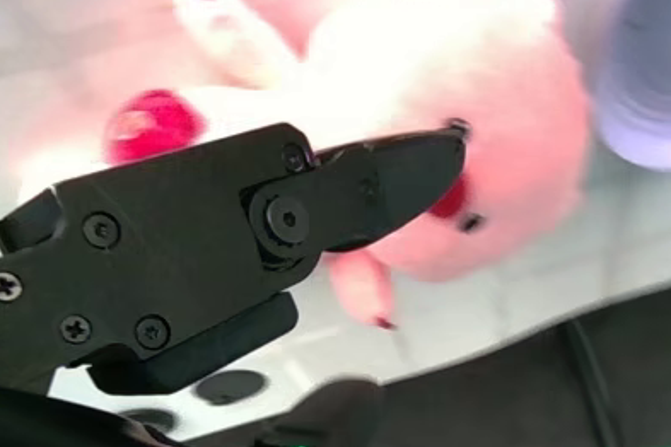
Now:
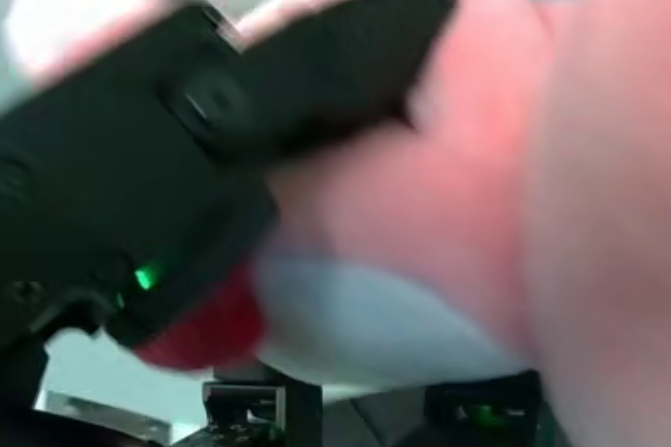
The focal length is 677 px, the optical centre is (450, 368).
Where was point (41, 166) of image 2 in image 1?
moved
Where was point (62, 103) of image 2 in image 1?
moved
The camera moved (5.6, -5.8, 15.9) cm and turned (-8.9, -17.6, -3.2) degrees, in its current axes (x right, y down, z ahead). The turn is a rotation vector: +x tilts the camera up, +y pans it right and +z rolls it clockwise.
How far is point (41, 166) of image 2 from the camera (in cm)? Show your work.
Match in image 1: it moved, so can't triangulate
Estimated depth ≈ 6.1 cm
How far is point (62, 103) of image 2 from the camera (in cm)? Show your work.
Match in image 1: it moved, so can't triangulate
Estimated depth ≈ 6.2 cm
